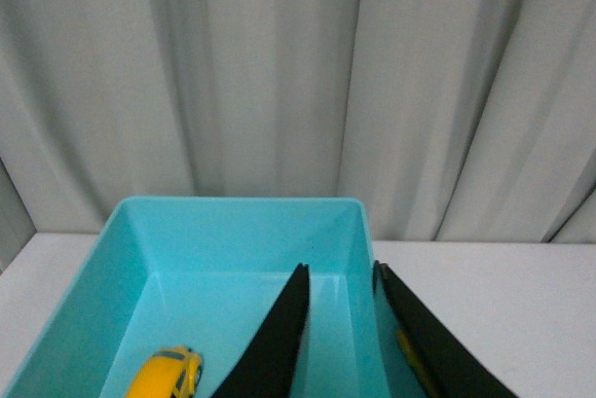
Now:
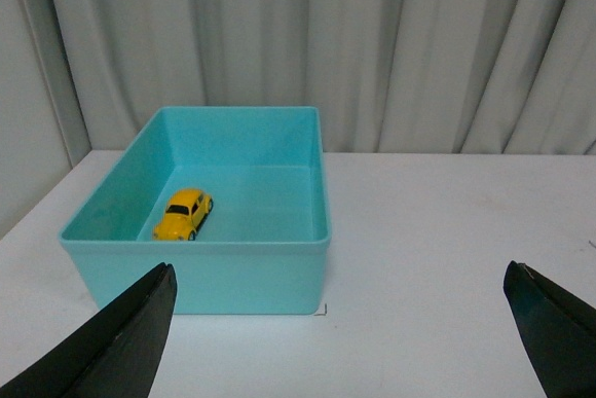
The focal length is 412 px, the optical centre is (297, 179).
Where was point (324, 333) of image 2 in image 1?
out of view
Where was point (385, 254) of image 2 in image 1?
hidden
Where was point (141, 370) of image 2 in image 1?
on the gripper
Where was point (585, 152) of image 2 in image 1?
out of view
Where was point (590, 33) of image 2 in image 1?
out of view
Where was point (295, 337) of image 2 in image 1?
out of view
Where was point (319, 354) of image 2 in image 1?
out of view
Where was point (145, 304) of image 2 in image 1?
on the gripper
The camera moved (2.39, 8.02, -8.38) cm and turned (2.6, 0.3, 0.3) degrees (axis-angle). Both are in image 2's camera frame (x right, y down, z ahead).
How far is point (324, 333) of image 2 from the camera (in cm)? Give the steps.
In image 1: out of view, so can't triangulate
Estimated depth ≈ 38.7 cm
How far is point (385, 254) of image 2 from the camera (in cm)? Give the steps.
In image 1: hidden, so can't triangulate
Estimated depth ≈ 48.4 cm
